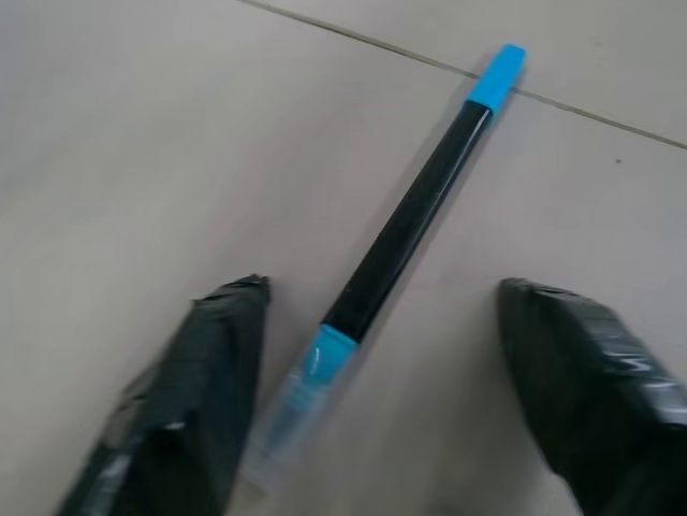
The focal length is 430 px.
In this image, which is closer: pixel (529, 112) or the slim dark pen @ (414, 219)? the slim dark pen @ (414, 219)
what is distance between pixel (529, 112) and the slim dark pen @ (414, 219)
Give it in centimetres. ~6.0 centimetres
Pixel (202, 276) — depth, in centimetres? ~10.6 centimetres
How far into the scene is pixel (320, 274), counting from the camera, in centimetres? ~10.6 centimetres
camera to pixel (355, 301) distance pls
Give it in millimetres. ~97 millimetres
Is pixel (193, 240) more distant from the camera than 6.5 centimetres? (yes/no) yes
